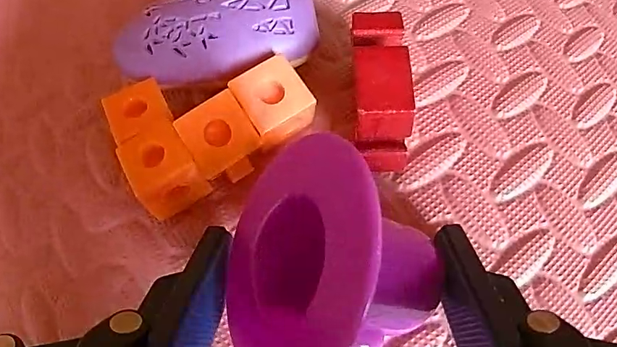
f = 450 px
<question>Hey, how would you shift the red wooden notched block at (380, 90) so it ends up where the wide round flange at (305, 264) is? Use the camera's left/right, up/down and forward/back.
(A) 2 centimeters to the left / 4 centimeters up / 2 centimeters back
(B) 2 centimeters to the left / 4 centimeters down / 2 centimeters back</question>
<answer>(B)</answer>
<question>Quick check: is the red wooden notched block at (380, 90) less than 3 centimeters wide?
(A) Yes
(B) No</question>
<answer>(A)</answer>
